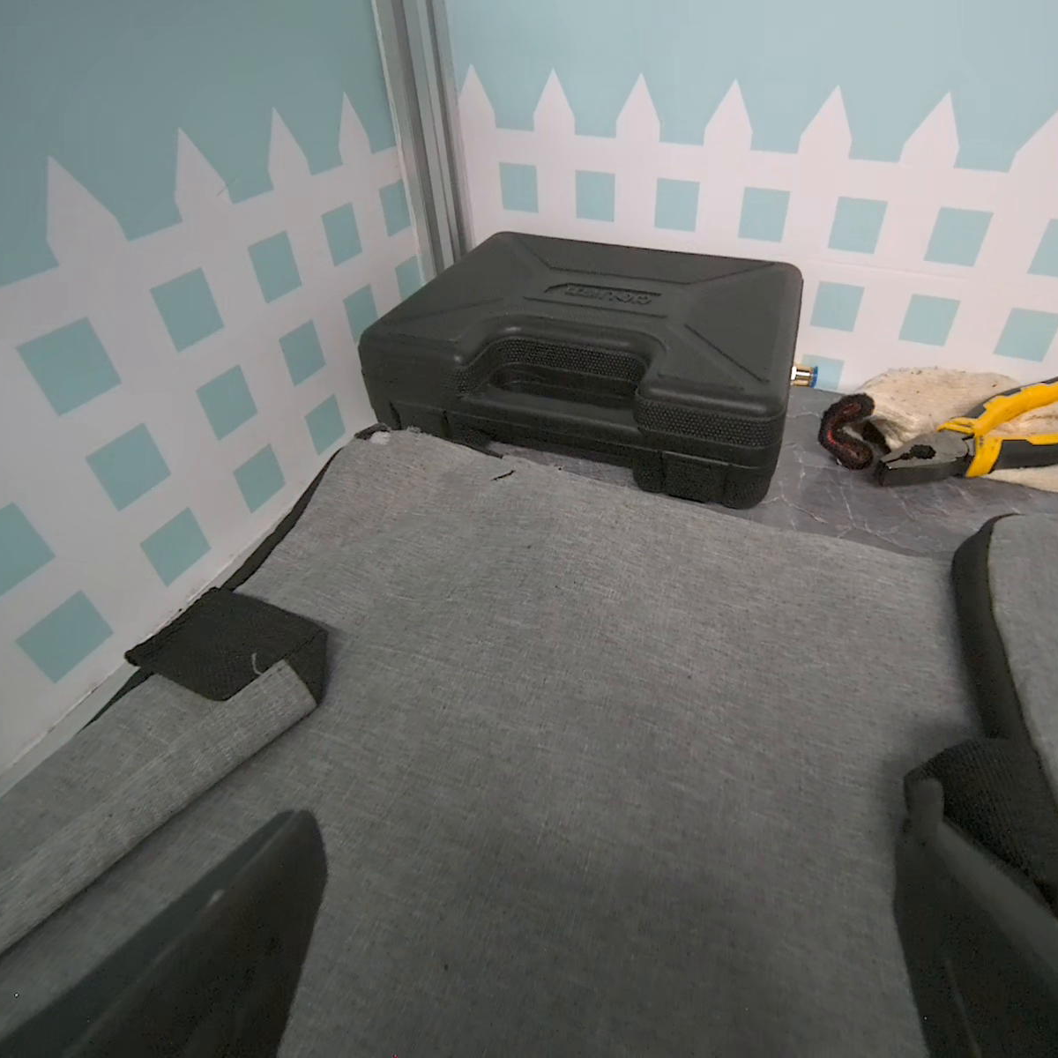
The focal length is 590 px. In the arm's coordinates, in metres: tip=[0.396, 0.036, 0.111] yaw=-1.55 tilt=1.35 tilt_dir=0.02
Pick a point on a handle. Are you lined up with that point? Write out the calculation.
Handle: at (1003, 453)
Going straight down, the gripper lands at: (595, 998)
Error right in the picture ≈ 0.226 m
Error up in the picture ≈ 0.233 m
Picture right, in the arm's axes = (cos(yaw), sin(yaw)) = (cos(-1.55), sin(-1.55)) = (0.021, -1.000)
Picture up, in the arm's axes = (-sin(yaw), cos(yaw)) = (1.000, 0.021)
Move = error right × picture right + error up × picture up = 0.226 × (0.021, -1.000) + 0.233 × (1.000, 0.021) = (0.238, -0.221) m
Goal = tip + move = (0.396, 0.036) + (0.238, -0.221) = (0.634, -0.185) m
Length of the move = √(0.238² + (-0.221)²) = 0.325 m
Lined up (within 0.02 m)? 0.325 ≥ 0.02, so no
